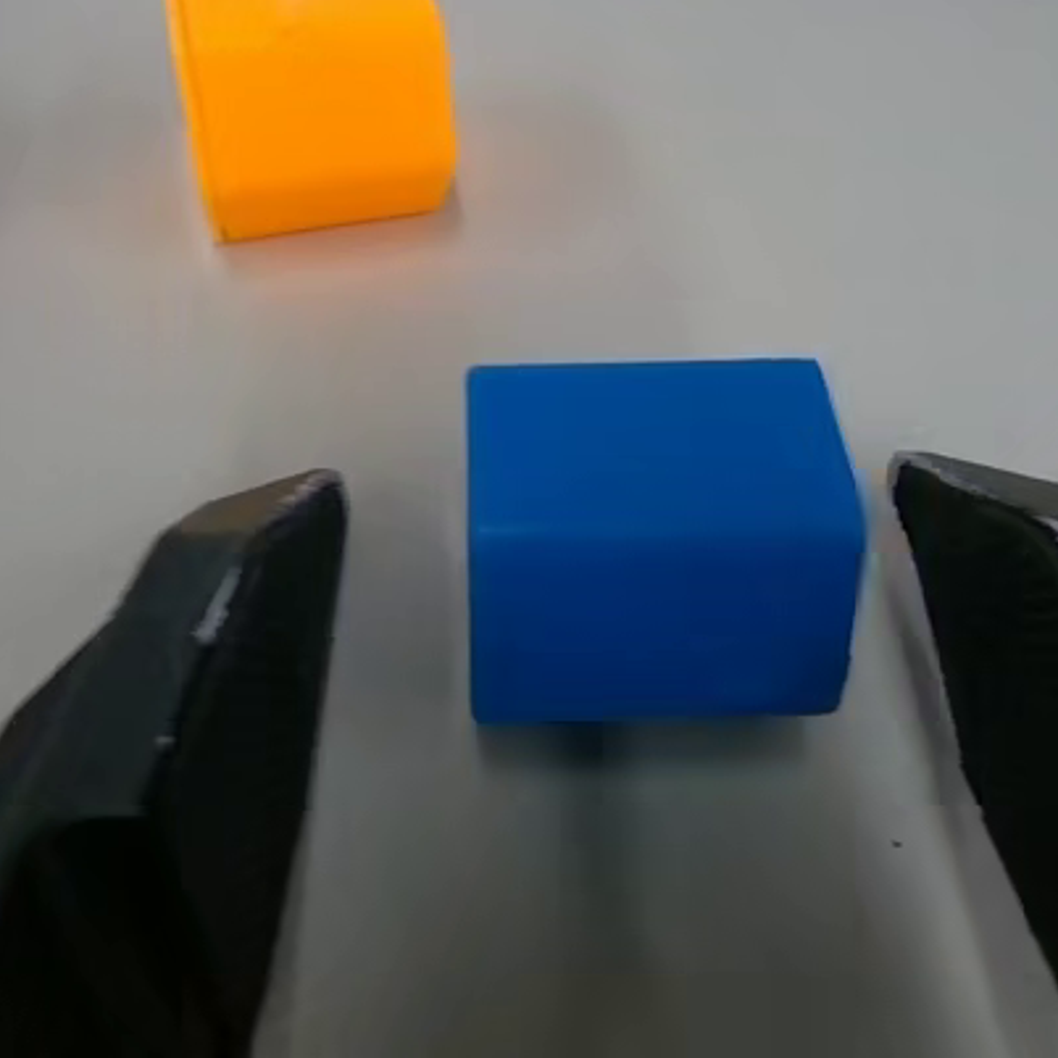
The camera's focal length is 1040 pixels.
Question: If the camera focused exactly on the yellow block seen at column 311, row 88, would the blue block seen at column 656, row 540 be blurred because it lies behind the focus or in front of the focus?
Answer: in front of the focus

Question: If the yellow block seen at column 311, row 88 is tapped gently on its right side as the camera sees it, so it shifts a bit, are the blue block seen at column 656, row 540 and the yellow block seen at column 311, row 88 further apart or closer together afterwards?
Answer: further apart

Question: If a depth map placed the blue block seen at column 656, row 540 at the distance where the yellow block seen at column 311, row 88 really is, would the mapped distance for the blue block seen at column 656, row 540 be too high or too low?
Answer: too high

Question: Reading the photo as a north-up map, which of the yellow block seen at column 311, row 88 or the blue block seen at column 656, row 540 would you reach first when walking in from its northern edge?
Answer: the yellow block

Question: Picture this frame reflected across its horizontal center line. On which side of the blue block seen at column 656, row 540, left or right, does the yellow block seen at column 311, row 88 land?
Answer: left

